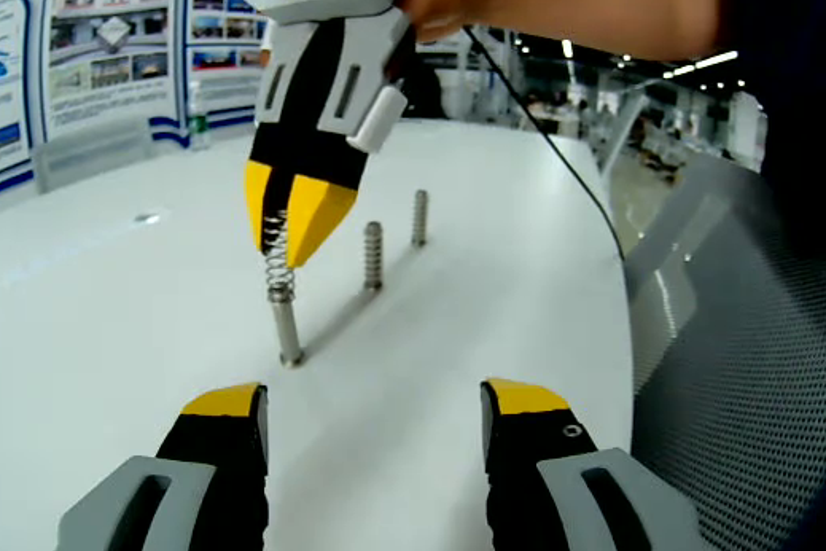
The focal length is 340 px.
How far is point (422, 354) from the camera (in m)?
0.210
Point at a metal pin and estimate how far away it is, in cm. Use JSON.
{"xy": [374, 231], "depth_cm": 25.7}
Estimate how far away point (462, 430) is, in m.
0.152
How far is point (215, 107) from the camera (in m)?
2.164
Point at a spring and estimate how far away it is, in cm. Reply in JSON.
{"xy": [274, 226], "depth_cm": 16.8}
